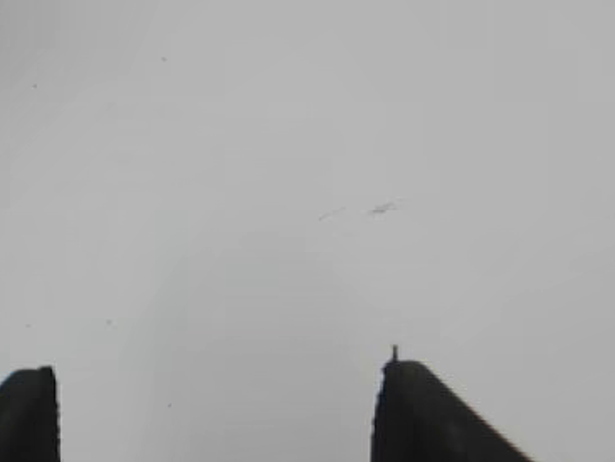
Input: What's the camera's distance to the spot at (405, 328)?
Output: 367mm
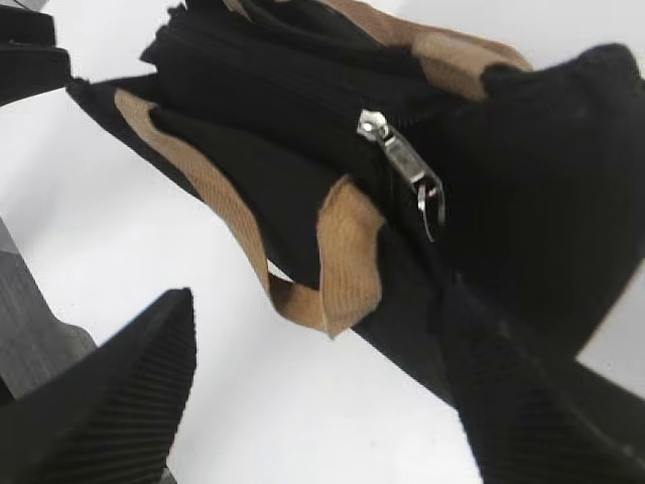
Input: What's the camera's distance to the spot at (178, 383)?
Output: 108mm
